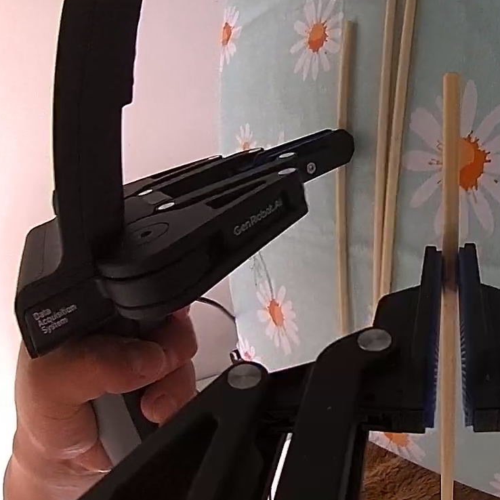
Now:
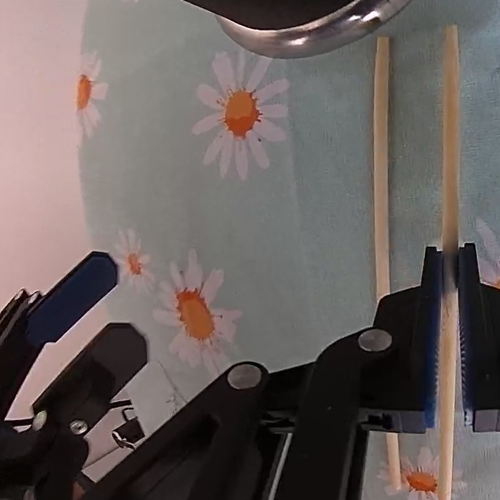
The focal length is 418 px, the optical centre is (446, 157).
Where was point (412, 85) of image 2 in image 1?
[408, 7]
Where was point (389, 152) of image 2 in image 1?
[393, 53]
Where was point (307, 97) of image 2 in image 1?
[352, 22]
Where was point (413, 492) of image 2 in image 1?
hidden
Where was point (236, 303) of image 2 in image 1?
hidden
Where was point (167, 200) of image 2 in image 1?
[271, 99]
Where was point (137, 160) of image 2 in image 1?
[256, 75]
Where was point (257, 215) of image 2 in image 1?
[320, 103]
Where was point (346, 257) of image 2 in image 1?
[364, 128]
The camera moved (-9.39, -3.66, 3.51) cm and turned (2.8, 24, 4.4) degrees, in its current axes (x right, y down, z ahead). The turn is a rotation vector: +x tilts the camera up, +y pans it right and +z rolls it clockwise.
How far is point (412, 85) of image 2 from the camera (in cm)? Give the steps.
Same point in image 1: (408, 7)
Lens distortion: too large to triangulate
Depth ≈ 14.4 cm
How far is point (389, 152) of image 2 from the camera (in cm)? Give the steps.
Same point in image 1: (393, 53)
Lens distortion: small
With the camera's turn undone = (393, 53) rotated by (-2.8, -24, -4.4) degrees = (186, 72)
Shift in x = 186 − 389 = -203 px
Pixels from centre = 186 − 446 = -260 px
Depth = (focal length × move right − pixels from centre × move ahead) ÷ shift = (418 × (-9.39) − (-260) × 3.51) ÷ (-203) = (-3925.02 − (-912.6)) ÷ (-203) = -3012.42 ÷ (-203) = 14.8 cm
